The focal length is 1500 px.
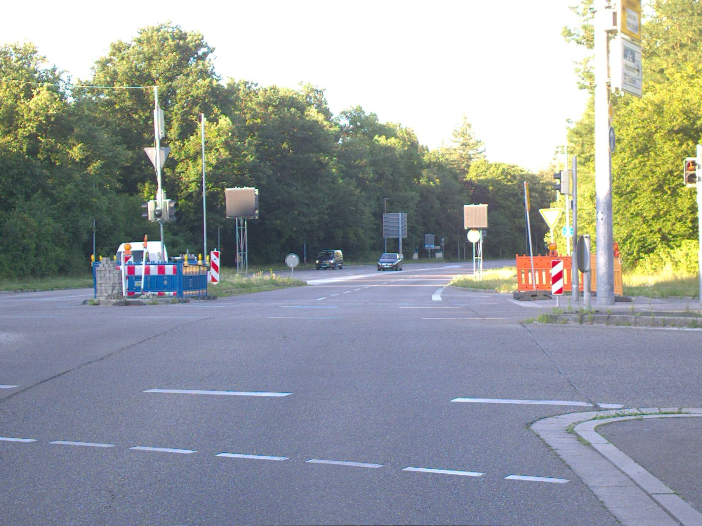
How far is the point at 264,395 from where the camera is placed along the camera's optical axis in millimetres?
13999

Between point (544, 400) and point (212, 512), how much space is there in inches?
222

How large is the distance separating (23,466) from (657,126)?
5441cm

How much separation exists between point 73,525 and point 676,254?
5328 centimetres

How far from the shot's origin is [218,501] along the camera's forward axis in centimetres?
861

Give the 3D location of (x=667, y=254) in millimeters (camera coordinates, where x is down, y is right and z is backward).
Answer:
(-314, 12383, -58658)

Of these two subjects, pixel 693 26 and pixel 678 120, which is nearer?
pixel 678 120

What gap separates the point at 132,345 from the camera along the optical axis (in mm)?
20680

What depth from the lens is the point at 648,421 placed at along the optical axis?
39.5 feet

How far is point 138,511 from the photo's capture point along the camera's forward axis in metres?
8.26

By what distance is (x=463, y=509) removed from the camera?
8384 millimetres

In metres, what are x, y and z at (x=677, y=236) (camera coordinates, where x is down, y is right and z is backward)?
(-1.08, 13.19, -60.59)

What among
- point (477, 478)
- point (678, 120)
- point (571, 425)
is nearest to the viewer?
point (477, 478)

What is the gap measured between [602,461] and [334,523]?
8.73 feet

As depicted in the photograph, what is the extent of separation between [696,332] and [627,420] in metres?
9.68

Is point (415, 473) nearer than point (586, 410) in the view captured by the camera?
Yes

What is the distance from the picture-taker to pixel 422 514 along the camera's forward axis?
8157 mm

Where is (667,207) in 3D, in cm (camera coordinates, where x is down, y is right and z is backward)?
(-221, 1258, -5961)

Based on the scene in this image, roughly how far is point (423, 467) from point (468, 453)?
1.96 ft

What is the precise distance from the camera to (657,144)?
6156cm

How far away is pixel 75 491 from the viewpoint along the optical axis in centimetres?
903

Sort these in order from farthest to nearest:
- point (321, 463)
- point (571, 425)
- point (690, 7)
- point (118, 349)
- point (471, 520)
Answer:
point (690, 7)
point (118, 349)
point (571, 425)
point (321, 463)
point (471, 520)
